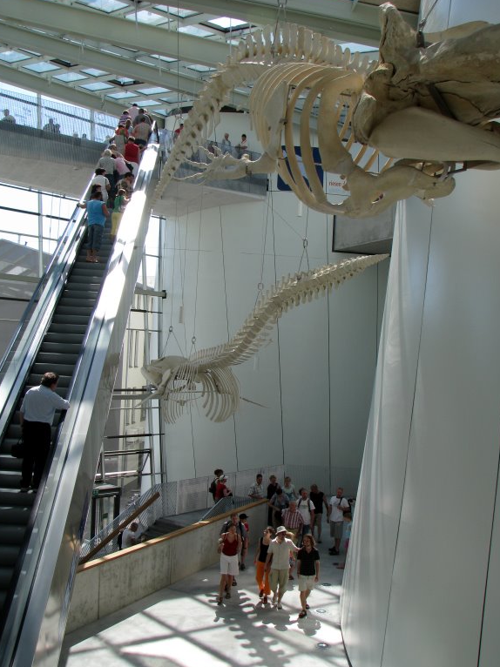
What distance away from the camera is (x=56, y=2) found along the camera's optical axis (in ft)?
50.7

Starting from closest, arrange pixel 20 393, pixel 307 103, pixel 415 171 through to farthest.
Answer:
pixel 415 171
pixel 307 103
pixel 20 393

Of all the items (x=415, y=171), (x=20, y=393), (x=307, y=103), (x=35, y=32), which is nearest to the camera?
(x=415, y=171)

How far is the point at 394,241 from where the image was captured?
30.5 ft

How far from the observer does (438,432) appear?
613 cm

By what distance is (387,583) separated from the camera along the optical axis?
23.1 ft

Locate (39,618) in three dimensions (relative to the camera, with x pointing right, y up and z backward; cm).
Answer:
(-140, -190, -443)

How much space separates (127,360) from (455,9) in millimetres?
17239

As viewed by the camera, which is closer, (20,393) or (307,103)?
(307,103)

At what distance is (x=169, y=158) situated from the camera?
962cm

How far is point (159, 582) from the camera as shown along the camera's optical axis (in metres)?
10.9

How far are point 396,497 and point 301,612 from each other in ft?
11.9

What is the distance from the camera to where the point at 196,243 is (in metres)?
20.7

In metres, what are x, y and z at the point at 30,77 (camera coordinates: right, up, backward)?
(-6.73, 7.82, -20.48)

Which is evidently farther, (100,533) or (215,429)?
(215,429)

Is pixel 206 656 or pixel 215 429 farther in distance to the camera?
pixel 215 429

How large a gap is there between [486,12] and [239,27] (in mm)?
12055

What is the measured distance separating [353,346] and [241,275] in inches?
153

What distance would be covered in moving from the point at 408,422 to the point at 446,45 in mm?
4570

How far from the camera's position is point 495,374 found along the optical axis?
17.1 ft

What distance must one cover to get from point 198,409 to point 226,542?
937cm

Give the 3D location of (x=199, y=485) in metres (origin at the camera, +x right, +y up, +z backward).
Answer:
(-1.12, -3.35, -14.67)

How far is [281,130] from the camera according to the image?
5306 millimetres
